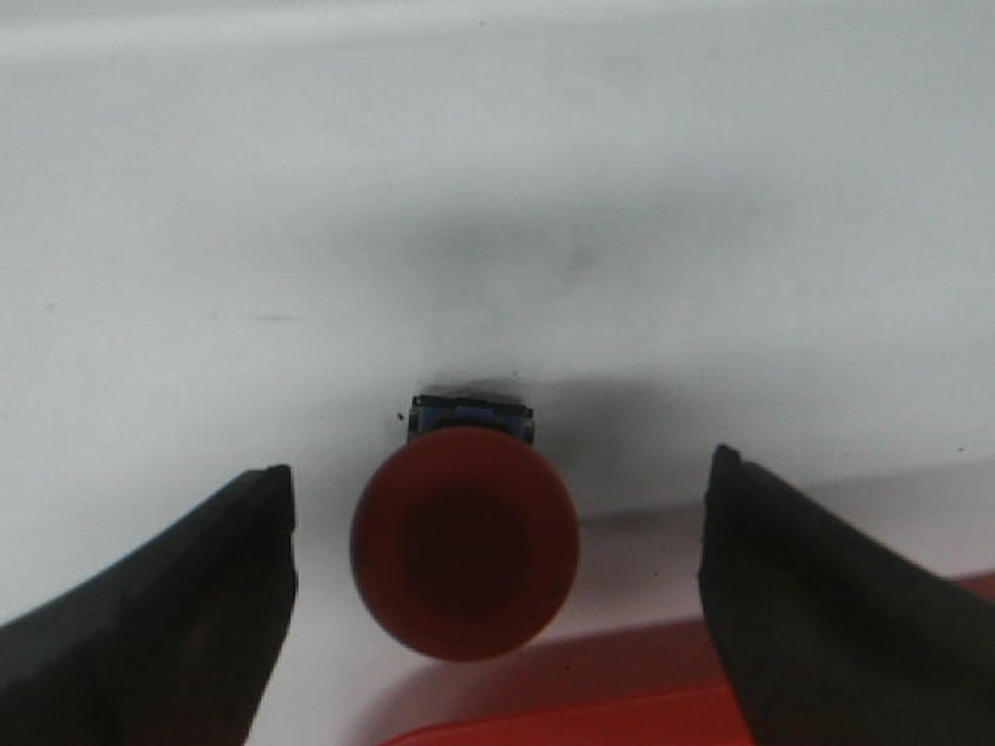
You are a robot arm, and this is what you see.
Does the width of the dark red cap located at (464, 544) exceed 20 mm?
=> yes
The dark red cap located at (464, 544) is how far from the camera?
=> 5.1 in
